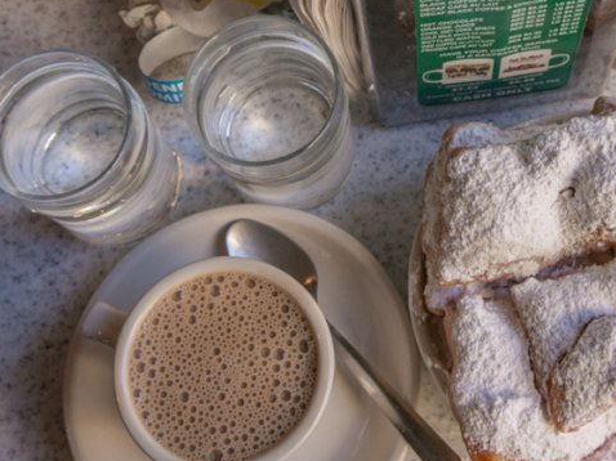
depth of the metal spoon near x=355, y=361 (centimeters) = 56
farther from camera (the point at x=299, y=90 vs the white coffee cup near x=132, y=326) = point at x=299, y=90
lens-to-point at x=496, y=424 distance (centimeters) = 51
the coffee cup near x=219, y=367 to the metal spoon near x=355, y=361 dist (centimeters) = 6
the point at x=299, y=90 ↔ the white coffee cup near x=132, y=326 distance (centimeters) = 15
the coffee cup near x=219, y=367 depth estimate (centimeters) = 55
the point at x=387, y=318 depth (centimeters) = 58
